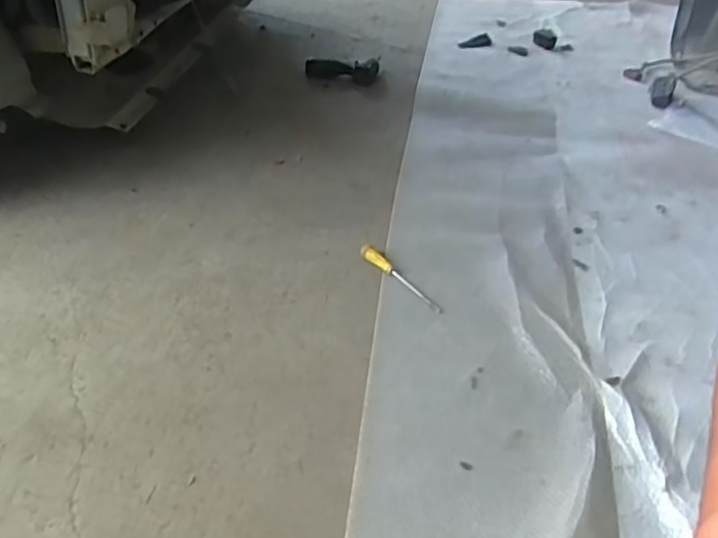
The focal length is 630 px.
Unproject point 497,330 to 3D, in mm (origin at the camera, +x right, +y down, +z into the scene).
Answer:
(229, 101, 1065)

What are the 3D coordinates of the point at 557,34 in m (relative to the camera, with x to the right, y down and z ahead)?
(0.686, -0.819, 2.223)

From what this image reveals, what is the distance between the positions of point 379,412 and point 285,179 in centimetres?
65.1

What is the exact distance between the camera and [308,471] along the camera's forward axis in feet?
2.75

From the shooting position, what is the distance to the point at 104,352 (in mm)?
979

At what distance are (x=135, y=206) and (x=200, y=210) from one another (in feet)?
0.45

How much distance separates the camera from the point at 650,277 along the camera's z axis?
3.950ft

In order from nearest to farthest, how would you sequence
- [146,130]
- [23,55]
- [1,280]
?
[1,280], [23,55], [146,130]

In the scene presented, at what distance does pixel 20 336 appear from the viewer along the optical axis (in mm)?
993

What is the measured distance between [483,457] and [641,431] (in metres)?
0.23

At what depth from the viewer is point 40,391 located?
0.91 m

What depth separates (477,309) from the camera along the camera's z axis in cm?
109.1

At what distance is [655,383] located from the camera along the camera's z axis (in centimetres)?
98.9

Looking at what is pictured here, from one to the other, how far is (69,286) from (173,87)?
0.64 meters

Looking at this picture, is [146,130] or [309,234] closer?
[309,234]

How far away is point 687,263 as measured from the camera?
1244mm

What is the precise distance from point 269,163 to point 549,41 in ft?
4.10

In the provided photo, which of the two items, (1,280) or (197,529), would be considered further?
(1,280)

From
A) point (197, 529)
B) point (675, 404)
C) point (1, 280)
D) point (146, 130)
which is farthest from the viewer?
point (146, 130)

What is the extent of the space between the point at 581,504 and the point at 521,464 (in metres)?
0.09

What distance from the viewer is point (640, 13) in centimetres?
245.7

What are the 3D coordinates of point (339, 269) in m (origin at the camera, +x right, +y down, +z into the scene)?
(-0.038, 0.000, 1.162)

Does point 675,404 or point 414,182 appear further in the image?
point 414,182
